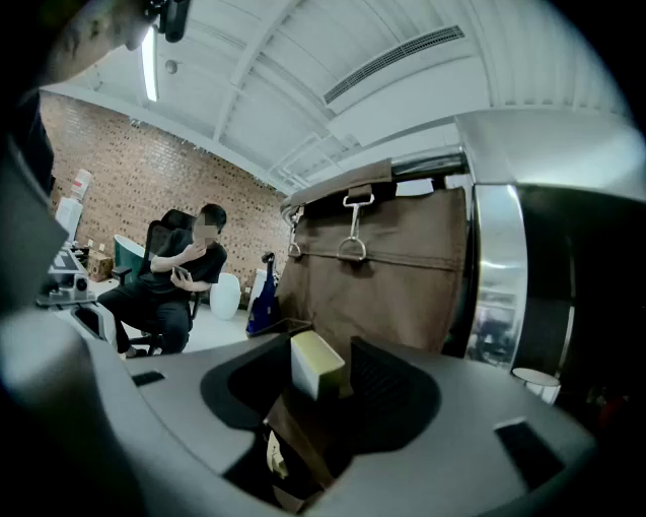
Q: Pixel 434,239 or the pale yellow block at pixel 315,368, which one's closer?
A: pale yellow block at pixel 315,368
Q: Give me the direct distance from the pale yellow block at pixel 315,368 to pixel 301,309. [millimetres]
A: 118
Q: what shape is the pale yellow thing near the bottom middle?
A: it's a rectangular block.
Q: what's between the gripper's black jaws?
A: a pale yellow and white block
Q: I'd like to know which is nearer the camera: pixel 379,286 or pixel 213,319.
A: pixel 379,286
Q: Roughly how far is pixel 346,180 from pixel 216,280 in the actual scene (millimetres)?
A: 1182
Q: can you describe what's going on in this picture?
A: it's a wide, fisheye-style view of an indoor room with a brick wall and a white ceiling. a person dressed in black sits in an office chair on the left, and a big brown bag with metal clips hangs from a metal frame near the middle. the gripper's grey and black parts fill the bottom of the view.
